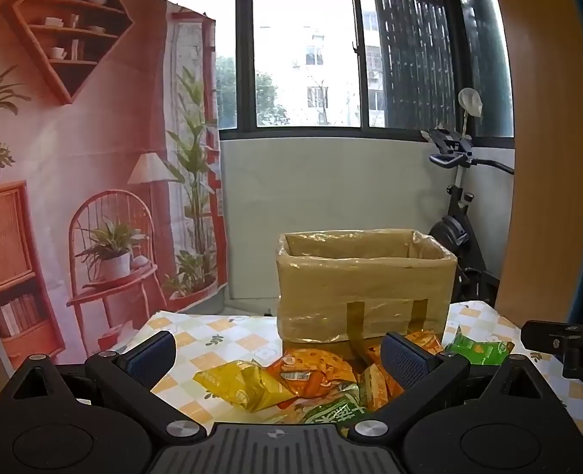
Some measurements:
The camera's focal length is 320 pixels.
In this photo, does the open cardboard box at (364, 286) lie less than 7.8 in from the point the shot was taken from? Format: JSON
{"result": false}
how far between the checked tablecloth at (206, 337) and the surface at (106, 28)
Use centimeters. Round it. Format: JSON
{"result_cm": 116}
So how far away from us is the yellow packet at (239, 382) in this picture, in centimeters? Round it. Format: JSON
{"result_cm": 41}
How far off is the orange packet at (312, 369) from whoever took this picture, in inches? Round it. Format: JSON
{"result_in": 17}
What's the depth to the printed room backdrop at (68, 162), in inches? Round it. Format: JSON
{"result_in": 33}
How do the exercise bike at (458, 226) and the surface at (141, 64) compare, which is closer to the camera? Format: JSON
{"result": "surface at (141, 64)"}
